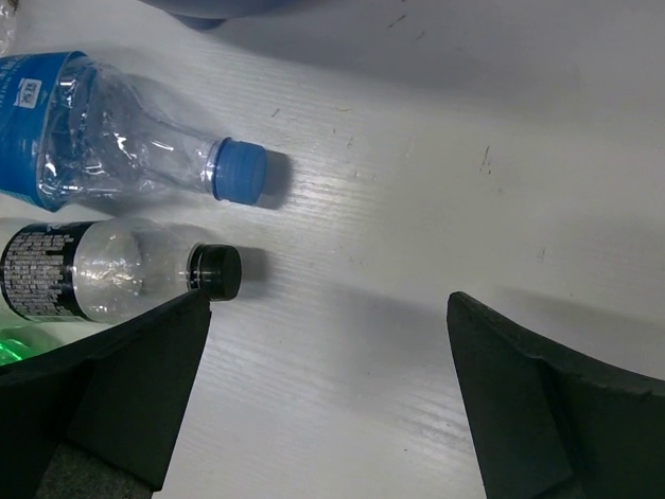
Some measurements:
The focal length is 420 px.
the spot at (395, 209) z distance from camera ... 0.220 m
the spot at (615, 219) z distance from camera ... 0.194 m
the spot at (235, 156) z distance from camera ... 0.207 m
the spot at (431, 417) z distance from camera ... 0.221 m
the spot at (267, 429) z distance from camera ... 0.244 m
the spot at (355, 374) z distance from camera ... 0.230 m
